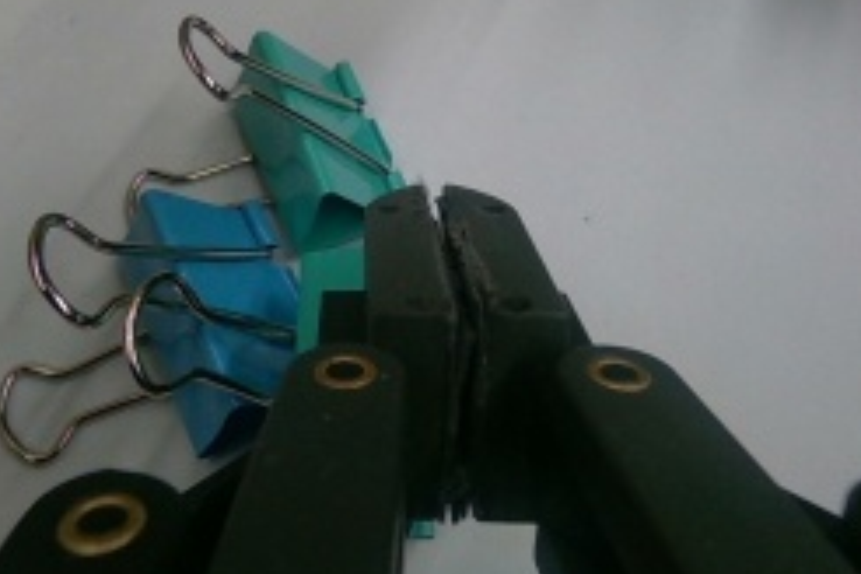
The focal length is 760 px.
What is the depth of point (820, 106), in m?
0.192
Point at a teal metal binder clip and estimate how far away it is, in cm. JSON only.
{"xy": [313, 141], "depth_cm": 14.1}
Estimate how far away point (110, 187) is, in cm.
15.6
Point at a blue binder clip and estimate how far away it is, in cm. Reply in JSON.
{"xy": [194, 250], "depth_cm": 12.7}
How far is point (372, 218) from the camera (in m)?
0.102
